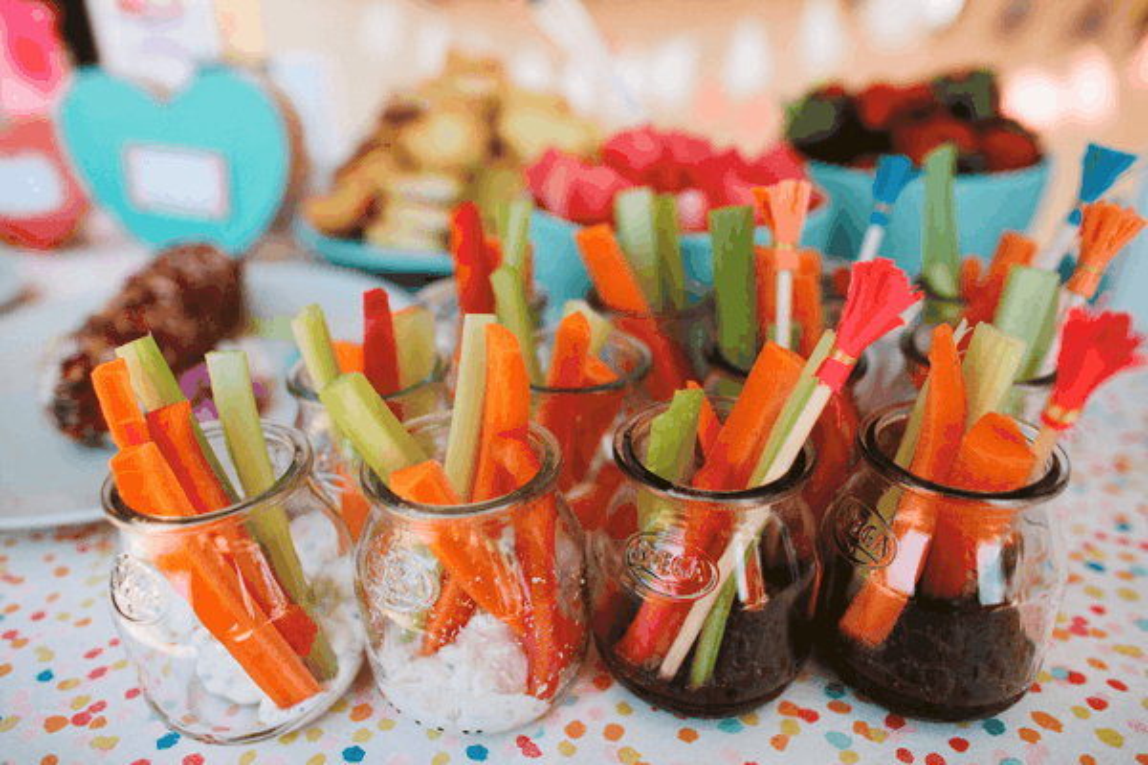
Test: the glass jar at pixel x=240, y=603 width greater than 5 cm? (yes/no)
Answer: Yes.
The length of the decorative straw pick at pixel x=835, y=370 is what in centimetres?
Answer: The longest visible dimension of the decorative straw pick at pixel x=835, y=370 is 12.7 cm.
How far does the celery stick at pixel x=257, y=484 extend at its longest in centimetres?
Answer: In the real world, the longest dimension of the celery stick at pixel x=257, y=484 is about 10.6 cm.
From the camera, how far is the decorative straw pick at pixel x=835, y=370 in centimetres?
Answer: From where the picture was taken, the decorative straw pick at pixel x=835, y=370 is about 24.3 cm away.
How long is the green vegetable stick at pixel x=756, y=479 please in centimetres?
Answer: Taking its longest dimension, the green vegetable stick at pixel x=756, y=479 measures about 10.9 cm.
Identify whichever of the turquoise bowl at pixel x=576, y=282 and the glass jar at pixel x=240, y=603 lies farther from the camera.
Answer: Out of the turquoise bowl at pixel x=576, y=282 and the glass jar at pixel x=240, y=603, the one further from the camera is the turquoise bowl.
Before I go further, how long is the carrot stick at pixel x=917, y=507 in centimetres?
Answer: The longest measurement of the carrot stick at pixel x=917, y=507 is around 10.0 cm.
